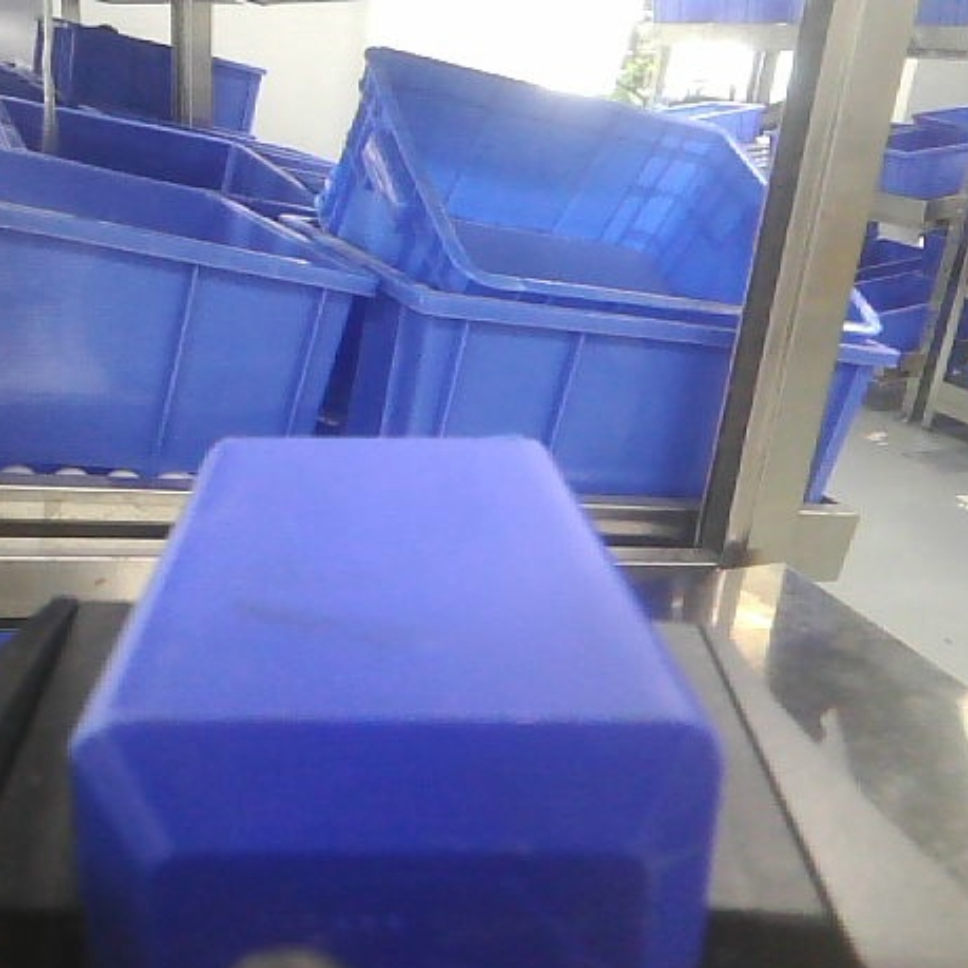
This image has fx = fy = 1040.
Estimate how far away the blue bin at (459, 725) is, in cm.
6.6
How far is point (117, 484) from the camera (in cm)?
67.7
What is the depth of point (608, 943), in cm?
6.7
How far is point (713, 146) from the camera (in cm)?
108.5
